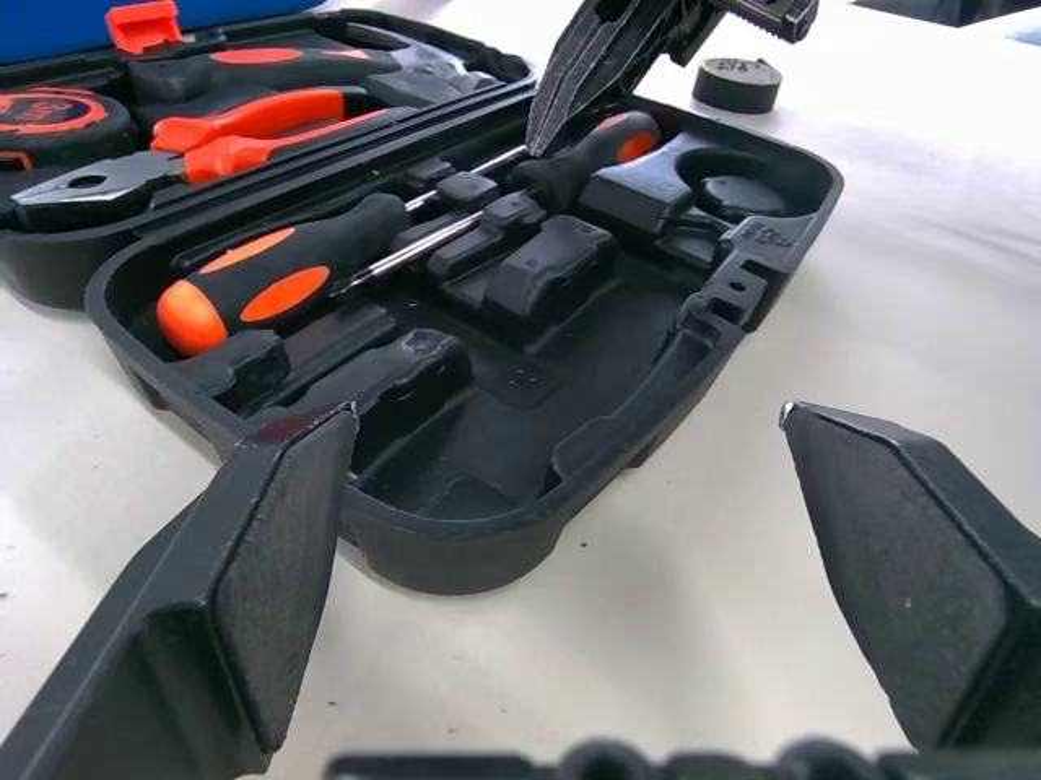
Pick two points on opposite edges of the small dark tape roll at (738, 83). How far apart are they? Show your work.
Physical size ≈ 5.0 cm
Edges: (696, 74), (777, 92)
Size in pixels = √((777 - 696)² + (92 - 74)²) = 83 px
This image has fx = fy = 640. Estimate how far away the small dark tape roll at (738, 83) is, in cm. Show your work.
Distance = focal length × physical size / size in pixels = 640 × 5.0 / 83 = 38.6 cm
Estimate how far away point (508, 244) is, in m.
0.219
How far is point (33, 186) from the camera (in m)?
0.202
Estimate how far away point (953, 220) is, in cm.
30.2
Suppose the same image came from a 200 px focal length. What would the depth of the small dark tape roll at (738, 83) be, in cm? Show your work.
Distance = focal length × physical size / size in pixels = 200 × 5.0 / 83 = 12.0 cm
